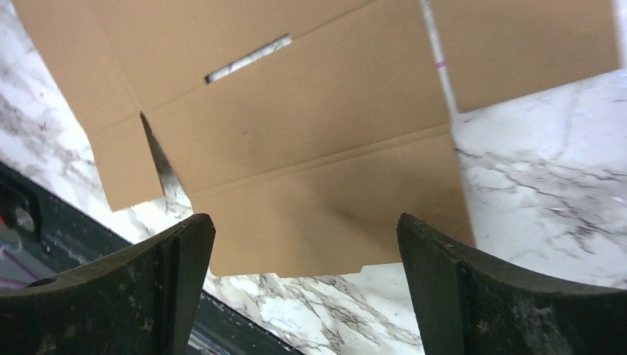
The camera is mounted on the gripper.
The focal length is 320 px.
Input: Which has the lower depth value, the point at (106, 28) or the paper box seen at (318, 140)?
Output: Pretty sure it's the paper box seen at (318, 140).
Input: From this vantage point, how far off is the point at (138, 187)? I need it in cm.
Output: Looks like 23.4 cm.
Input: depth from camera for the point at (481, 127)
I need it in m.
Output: The point at (481, 127) sits about 0.140 m away.
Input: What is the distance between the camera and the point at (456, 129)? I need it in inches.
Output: The point at (456, 129) sits about 5.7 in away.
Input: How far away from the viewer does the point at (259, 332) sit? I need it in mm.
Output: The depth is 267 mm.
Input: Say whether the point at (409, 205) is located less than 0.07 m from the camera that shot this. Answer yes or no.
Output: no
